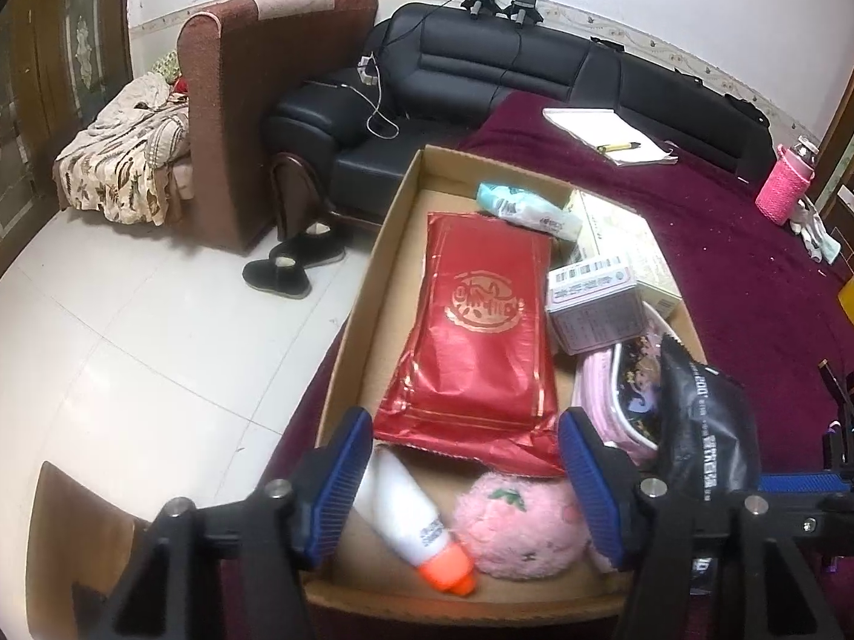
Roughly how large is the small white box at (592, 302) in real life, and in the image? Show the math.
True size ≈ 4.6 cm
Edges: (581, 261), (605, 346)
Apparent size = √((605 − 581)² + (346 − 261)²) = 88 px
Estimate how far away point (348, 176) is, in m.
1.08
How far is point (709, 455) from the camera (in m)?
0.13
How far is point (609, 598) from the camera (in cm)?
12.1
